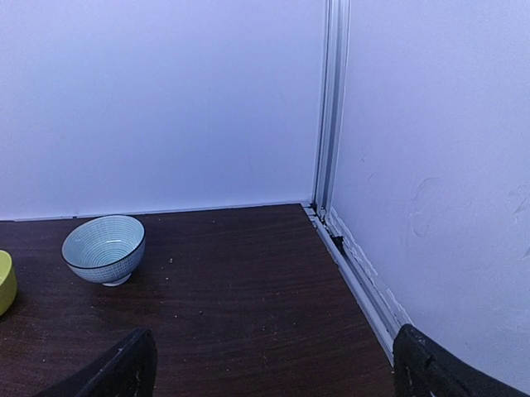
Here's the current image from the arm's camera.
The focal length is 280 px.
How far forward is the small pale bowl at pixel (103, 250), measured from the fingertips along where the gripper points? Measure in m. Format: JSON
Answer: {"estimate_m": 0.207}
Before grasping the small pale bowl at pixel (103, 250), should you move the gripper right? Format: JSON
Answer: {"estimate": false}
